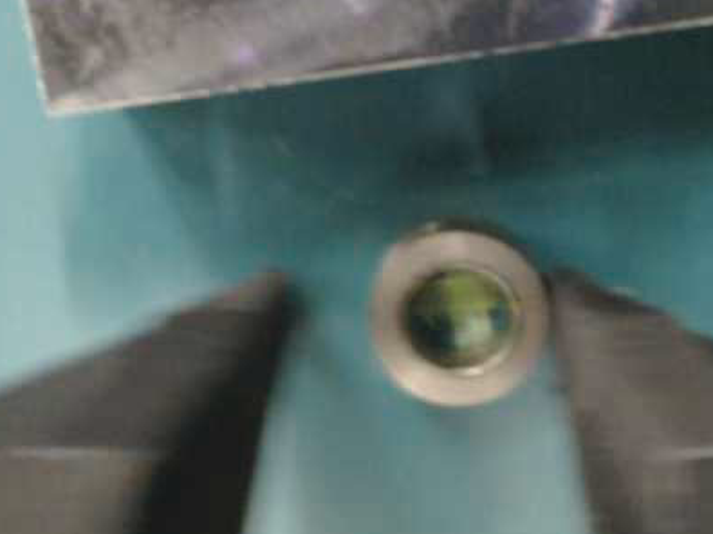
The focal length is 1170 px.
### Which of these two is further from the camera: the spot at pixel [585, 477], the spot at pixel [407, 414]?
The spot at pixel [407, 414].

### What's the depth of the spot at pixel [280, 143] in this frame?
0.162 m.

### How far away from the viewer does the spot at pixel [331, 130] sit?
0.161 m.

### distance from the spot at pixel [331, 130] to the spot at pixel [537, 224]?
0.031 m.

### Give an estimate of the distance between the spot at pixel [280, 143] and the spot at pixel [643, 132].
0.050 m.

